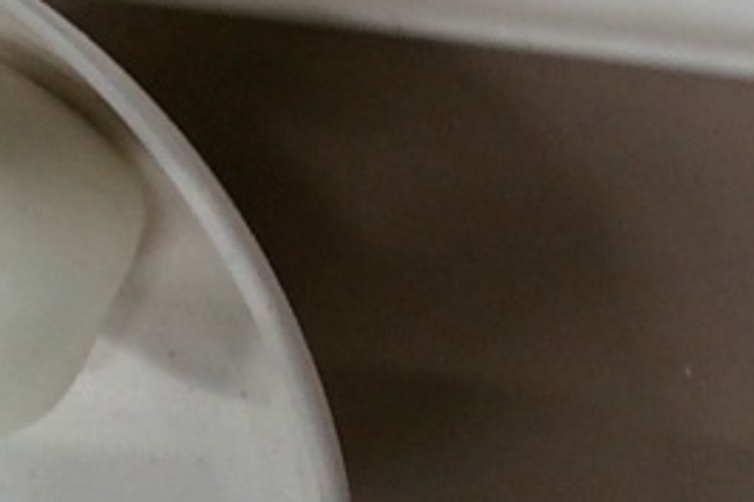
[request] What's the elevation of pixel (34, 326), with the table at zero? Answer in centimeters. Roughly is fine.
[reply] approx. 6 cm
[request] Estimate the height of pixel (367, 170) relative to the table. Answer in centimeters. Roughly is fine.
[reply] approx. 0 cm
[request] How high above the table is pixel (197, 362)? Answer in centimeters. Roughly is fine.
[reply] approx. 3 cm
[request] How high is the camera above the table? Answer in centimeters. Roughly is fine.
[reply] approx. 19 cm
